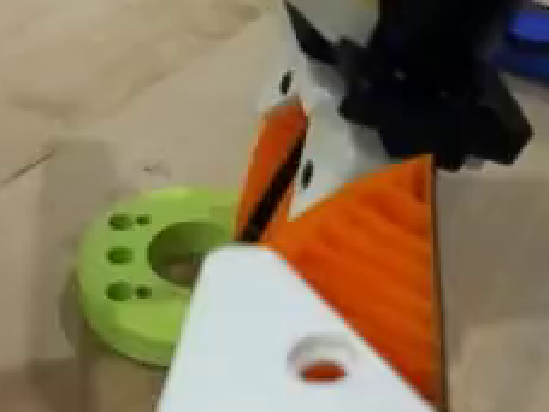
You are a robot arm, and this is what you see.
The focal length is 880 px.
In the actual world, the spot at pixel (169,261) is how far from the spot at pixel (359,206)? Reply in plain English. The estimated distance from the spot at pixel (359,206) to the spot at pixel (169,261) is 0.238 metres.
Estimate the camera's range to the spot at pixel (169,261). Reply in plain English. Looking through the camera, the spot at pixel (169,261) is about 0.380 metres away.
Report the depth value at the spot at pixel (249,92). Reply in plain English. The distance from the camera to the spot at pixel (249,92) comes out to 0.483 metres.
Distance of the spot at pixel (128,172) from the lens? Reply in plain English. Measured from the camera, the spot at pixel (128,172) is 0.426 metres away.
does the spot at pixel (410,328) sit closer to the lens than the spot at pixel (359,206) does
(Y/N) Y
